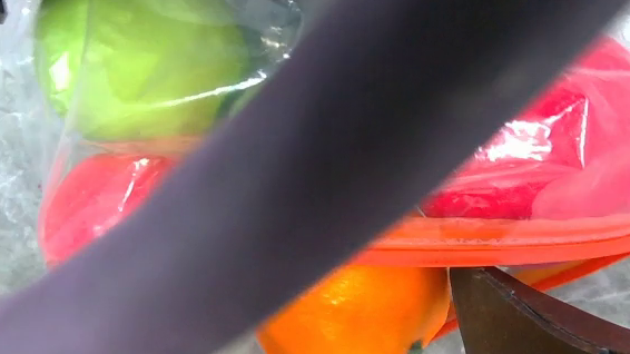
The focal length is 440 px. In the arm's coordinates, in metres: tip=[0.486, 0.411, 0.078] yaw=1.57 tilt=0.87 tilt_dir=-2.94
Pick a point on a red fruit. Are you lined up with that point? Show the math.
Red fruit: at (588, 151)
Where the gripper would land if lowered vertically: (358, 241)
Gap right in the picture ≈ 0.083 m
Gap up in the picture ≈ 0.035 m
Picture right, in the arm's axes = (cos(yaw), sin(yaw)) = (cos(1.57), sin(1.57)) = (0.001, 1.000)
Picture up, in the arm's axes = (-sin(yaw), cos(yaw)) = (-1.000, 0.001)
Move = gap right × picture right + gap up × picture up = 0.083 × (0.001, 1.000) + 0.035 × (-1.000, 0.001) = (-0.035, 0.083) m
Goal = tip + move = (0.486, 0.411) + (-0.035, 0.083) = (0.451, 0.494) m
Distance to move = √((-0.035)² + 0.083²) = 0.090 m
Lined up (within 0.02 m)? 0.090 ≥ 0.02, so no
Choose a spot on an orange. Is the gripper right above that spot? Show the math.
Orange: at (365, 323)
Where the gripper would land if lowered vertically: (358, 241)
Gap right in the picture ≈ 0.015 m
Gap up in the picture ≈ -0.019 m
Picture right, in the arm's axes = (cos(yaw), sin(yaw)) = (cos(1.57), sin(1.57)) = (0.001, 1.000)
Picture up, in the arm's axes = (-sin(yaw), cos(yaw)) = (-1.000, 0.001)
Move = gap right × picture right + gap up × picture up = 0.015 × (0.001, 1.000) + (-0.019) × (-1.000, 0.001) = (0.019, 0.015) m
Goal = tip + move = (0.486, 0.411) + (0.019, 0.015) = (0.505, 0.426) m
Distance to move = √(0.019² + 0.015²) = 0.024 m
Lined up (within 0.02 m)? 0.024 ≥ 0.02, so no
